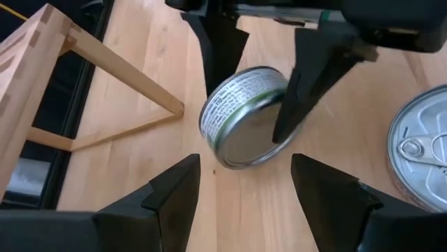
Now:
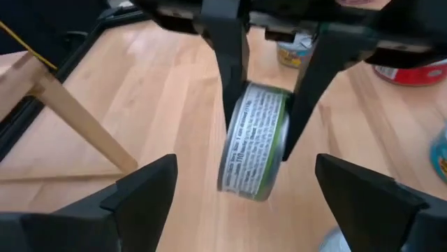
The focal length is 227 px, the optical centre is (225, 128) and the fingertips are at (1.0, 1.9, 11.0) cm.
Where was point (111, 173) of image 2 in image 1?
[164, 117]
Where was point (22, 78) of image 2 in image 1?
[53, 31]
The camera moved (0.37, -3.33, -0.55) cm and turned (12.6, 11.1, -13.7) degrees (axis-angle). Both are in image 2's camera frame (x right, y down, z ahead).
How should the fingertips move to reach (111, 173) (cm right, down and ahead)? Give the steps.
Match in image 1: (164, 117)
Lens distortion: small
Without the rotation = (164, 117) rotated by (-12.6, -11.1, 13.7) degrees = (112, 147)
Parallax in y = 147 − 173 = -26 px
Pixels from centre = 147 − 128 = 19 px
Depth = (focal length × move down − pixels from centre × move ahead) / parallax = (227 × (-3.33) − 19 × (-0.55)) / (-26) = (-755.91 − (-10.45)) / (-26) = -745.46 / (-26) = 28.7 cm
Right of the camera = (x − centre x) × depth / focal length = (111 − 225) × 28.7 / 227 = -14.4 cm
Down from the camera = (y − centre y) × depth / focal length = (173 − 128) × 28.7 / 227 = 5.7 cm
Offset = (right, down, depth) − fingertips = (-14.4, 5.7, 28.7) − (1.0, 1.9, 11.0) = (-15.4, 3.8, 17.7) cm
Would the fingertips close on that exact spot? no
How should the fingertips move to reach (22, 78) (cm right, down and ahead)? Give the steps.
Match in image 1: (53, 31)
Lens distortion: small
Without the rotation = (53, 31) rotated by (-12.6, -11.1, 13.7) degrees = (20, 29)
Parallax in y = 29 − 78 = -49 px
Pixels from centre = 29 − 128 = -99 px
Depth = (focal length × move down − pixels from centre × move ahead) / parallax = (227 × (-3.33) − (-99) × (-0.55)) / (-49) = (-755.91 − 54.45) / (-49) = -810.36 / (-49) = 16.5 cm
Right of the camera ≈ -15.0 cm
Down from the camera ≈ -3.6 cm
Offset = (right, down, depth) − fingertips = (-15.0, -3.6, 16.5) − (1.0, 1.9, 11.0) = (-16.0, -5.5, 5.5) cm
Would the fingertips close on that exact spot? no
